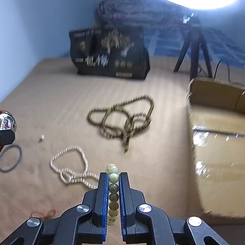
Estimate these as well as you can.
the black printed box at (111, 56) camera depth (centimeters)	42
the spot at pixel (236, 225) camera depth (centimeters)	15
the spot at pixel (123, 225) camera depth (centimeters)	7
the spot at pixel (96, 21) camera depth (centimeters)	102
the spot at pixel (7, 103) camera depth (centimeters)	44
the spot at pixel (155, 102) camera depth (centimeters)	35
